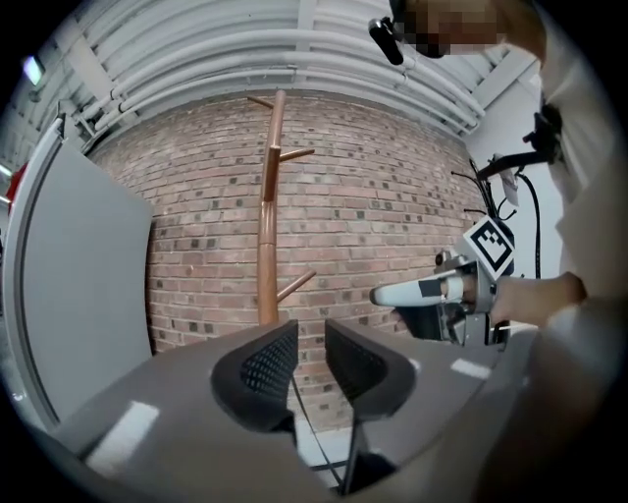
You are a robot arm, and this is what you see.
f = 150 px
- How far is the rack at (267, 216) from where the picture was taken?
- Its depth is about 23.7 cm.
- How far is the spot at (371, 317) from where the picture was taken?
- Its depth is about 57.0 cm.
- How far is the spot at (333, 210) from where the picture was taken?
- Its depth is about 62.2 cm.
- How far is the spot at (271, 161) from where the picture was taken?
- Its depth is about 19.0 cm.
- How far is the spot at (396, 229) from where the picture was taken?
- Its depth is about 65.3 cm.
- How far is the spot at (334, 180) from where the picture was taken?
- Its depth is about 65.0 cm.
